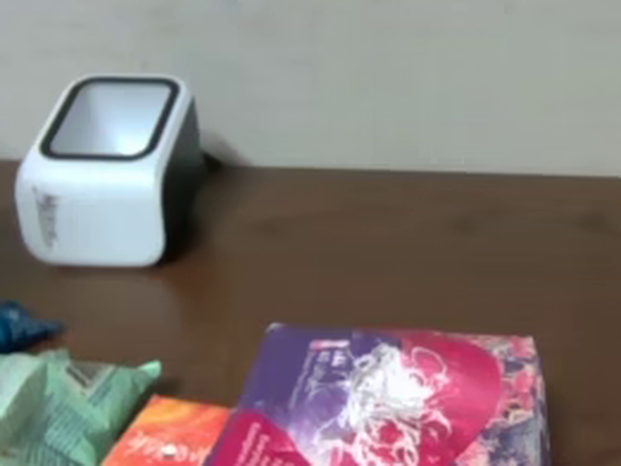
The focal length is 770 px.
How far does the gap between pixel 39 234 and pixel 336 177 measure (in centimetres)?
21.0

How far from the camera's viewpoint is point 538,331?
0.396 meters

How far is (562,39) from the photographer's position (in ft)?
1.737

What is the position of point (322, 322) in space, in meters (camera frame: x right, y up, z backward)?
(0.008, -0.049, -0.425)

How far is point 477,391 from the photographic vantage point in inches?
11.13

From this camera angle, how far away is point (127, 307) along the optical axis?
456 mm

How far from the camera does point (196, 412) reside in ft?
1.057

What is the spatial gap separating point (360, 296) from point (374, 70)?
198mm

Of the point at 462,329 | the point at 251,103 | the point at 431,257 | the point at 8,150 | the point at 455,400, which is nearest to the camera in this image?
the point at 455,400

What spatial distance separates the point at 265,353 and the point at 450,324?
129mm

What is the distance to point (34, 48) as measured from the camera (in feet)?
2.019

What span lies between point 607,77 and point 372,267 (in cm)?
22.7

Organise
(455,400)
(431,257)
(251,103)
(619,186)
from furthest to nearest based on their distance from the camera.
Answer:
(251,103) > (619,186) > (431,257) > (455,400)

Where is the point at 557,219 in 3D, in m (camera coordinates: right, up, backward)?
(0.169, 0.010, -0.509)

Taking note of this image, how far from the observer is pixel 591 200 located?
0.532m

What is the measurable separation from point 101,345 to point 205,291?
6.7cm

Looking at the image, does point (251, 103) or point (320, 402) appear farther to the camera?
point (251, 103)

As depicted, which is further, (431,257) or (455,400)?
(431,257)

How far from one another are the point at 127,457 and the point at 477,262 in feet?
0.803

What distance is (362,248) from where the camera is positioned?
493mm

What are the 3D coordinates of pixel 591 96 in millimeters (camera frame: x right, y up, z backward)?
(203, 100, -542)

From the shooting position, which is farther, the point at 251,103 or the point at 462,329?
the point at 251,103

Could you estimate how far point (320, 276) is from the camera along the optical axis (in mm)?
467
